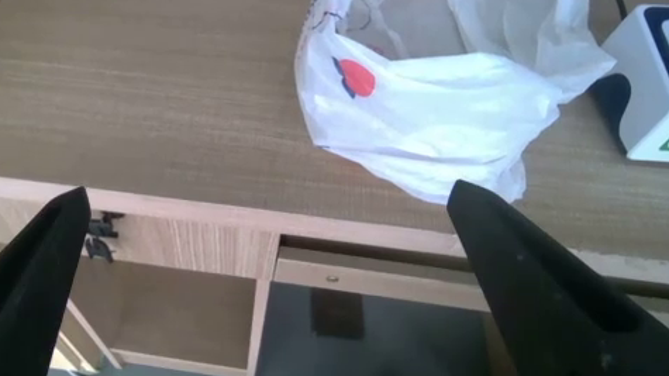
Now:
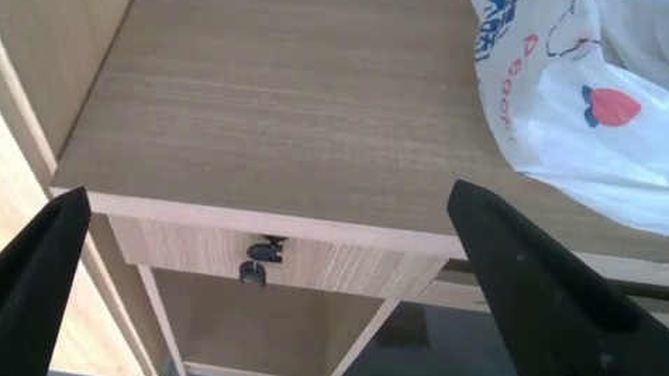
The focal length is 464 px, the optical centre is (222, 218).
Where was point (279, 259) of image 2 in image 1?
[115, 235]
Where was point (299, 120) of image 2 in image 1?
[137, 100]
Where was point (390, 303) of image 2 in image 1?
[263, 284]
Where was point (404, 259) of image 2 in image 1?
[240, 235]
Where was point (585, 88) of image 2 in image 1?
[334, 59]
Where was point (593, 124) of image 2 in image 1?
[352, 95]
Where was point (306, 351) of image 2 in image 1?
[231, 339]
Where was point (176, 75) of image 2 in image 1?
[29, 58]
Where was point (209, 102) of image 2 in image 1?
[54, 83]
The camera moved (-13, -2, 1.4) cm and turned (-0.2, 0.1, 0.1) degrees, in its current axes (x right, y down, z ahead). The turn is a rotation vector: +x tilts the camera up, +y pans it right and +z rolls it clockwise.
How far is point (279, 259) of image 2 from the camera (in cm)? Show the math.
Match in image 1: (115, 235)
Lens distortion: small
Corrected for the turn = (115, 235) rotated by (0.2, -0.1, -0.1) degrees = (114, 234)
Parallax in x = 114 - 279 = -165 px
Pixels from centre = 114 - 222 = -108 px
Depth = (focal length · move right - pixels from centre · move ahead) / parallax = (464 · (-13) - (-108) · 1.4) / (-165) = (-6032 - (-151.2)) / (-165) = -5880.8 / (-165) = 35.6 cm
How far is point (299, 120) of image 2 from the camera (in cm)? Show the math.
Match in image 1: (137, 100)
Lens distortion: small
Corrected for the turn = (137, 100) rotated by (0.2, -0.1, -0.1) degrees = (136, 98)
Parallax in x = 136 - 299 = -163 px
Pixels from centre = 136 - 222 = -86 px
Depth = (focal length · move right - pixels from centre · move ahead) / parallax = (464 · (-13) - (-86) · 1.4) / (-163) = (-6032 - (-120.4)) / (-163) = -5911.6 / (-163) = 36.3 cm
